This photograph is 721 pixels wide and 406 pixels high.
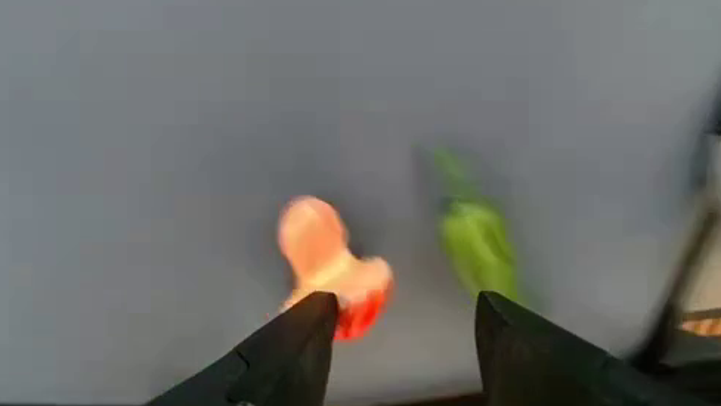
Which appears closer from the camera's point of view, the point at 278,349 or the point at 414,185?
the point at 278,349

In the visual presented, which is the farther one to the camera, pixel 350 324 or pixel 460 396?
pixel 460 396

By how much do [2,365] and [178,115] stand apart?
0.087 metres

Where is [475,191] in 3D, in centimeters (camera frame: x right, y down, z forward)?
(3.1, -0.3, 13.0)

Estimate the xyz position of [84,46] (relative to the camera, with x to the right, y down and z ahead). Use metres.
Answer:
(-0.053, -0.030, 0.090)

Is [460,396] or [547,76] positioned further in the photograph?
[460,396]

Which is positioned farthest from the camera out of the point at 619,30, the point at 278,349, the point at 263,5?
the point at 619,30

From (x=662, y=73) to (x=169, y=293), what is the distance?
0.139 m

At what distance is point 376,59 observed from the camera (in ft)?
0.346

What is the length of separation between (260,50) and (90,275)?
6.9 centimetres

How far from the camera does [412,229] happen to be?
0.131 metres

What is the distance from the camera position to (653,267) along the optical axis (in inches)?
6.42

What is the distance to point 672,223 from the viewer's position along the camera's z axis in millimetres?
154

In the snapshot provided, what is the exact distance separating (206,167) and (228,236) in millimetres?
20

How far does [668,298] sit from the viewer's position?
170 millimetres

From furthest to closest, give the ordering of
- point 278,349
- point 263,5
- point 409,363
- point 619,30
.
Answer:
point 409,363
point 619,30
point 263,5
point 278,349

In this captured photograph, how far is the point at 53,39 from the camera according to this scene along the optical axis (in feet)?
0.291

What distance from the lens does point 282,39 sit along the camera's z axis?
3.88 inches

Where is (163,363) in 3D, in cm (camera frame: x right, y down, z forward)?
(-5.7, 4.7, 13.5)

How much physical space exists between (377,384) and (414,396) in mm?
17

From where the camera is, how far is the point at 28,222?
105mm

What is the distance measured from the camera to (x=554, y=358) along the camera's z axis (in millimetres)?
72

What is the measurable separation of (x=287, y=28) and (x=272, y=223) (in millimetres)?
47
